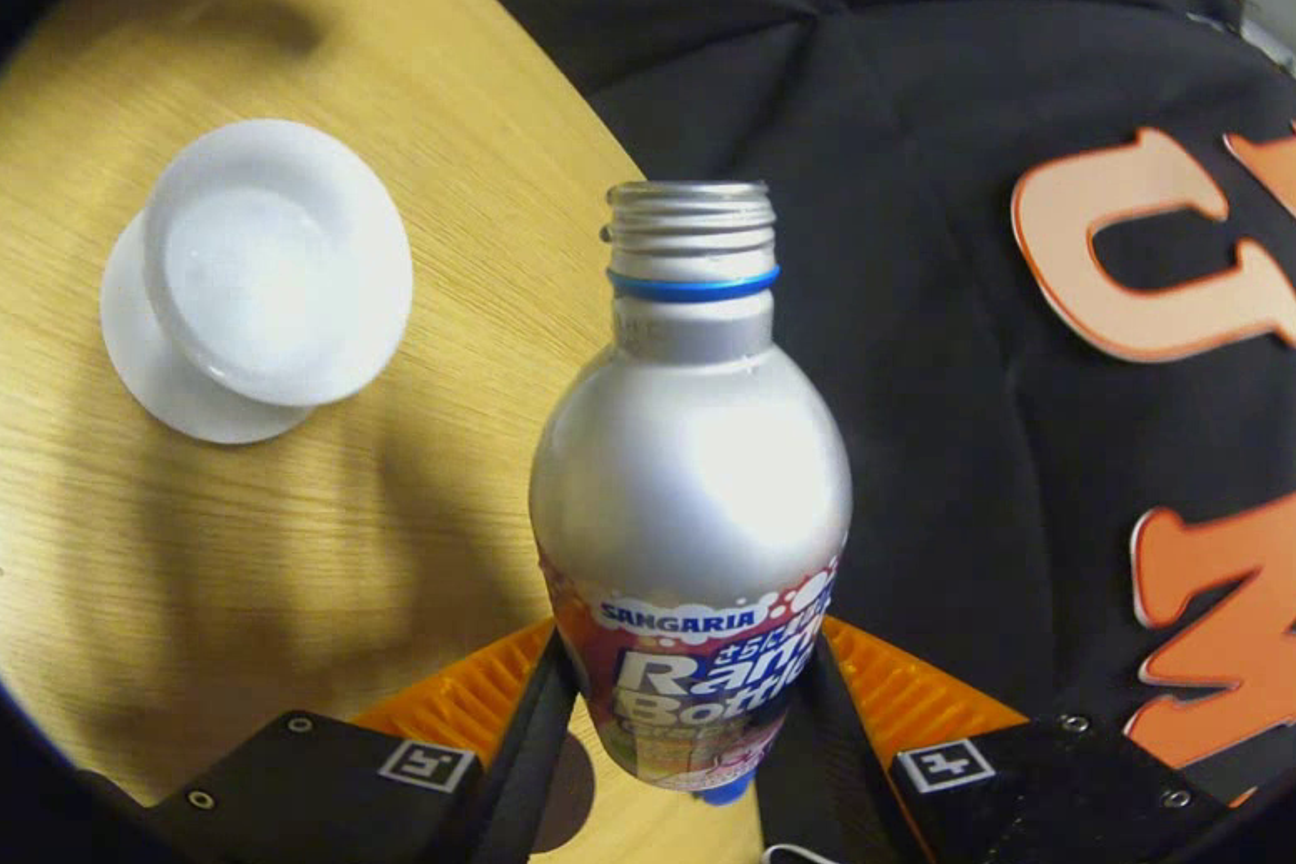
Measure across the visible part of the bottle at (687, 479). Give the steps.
True size ≈ 5.5 cm
Opposite edges: (541, 439), (848, 524)
Size in the image = √((848 − 541)² + (524 − 439)²) = 319 px
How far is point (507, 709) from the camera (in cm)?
8.9
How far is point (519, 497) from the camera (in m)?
0.275
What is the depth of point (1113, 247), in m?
0.362
